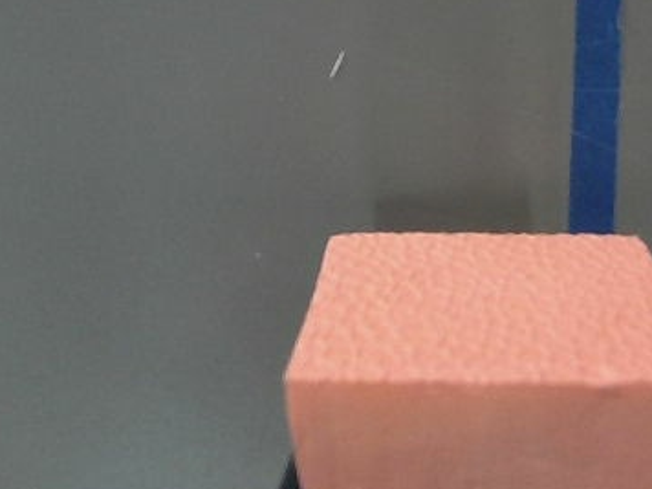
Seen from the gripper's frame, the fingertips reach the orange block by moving 0.0 inches to the right, 1.1 inches up and 1.7 inches back.
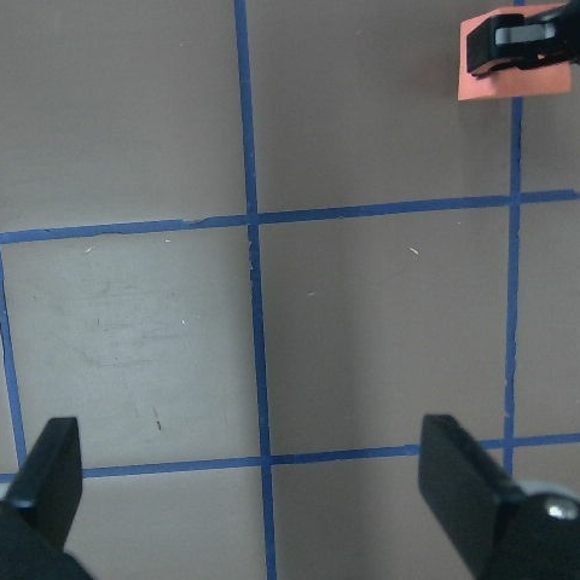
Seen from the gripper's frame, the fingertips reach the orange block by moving 9.7 inches to the right, 5.5 inches up and 12.5 inches forward.
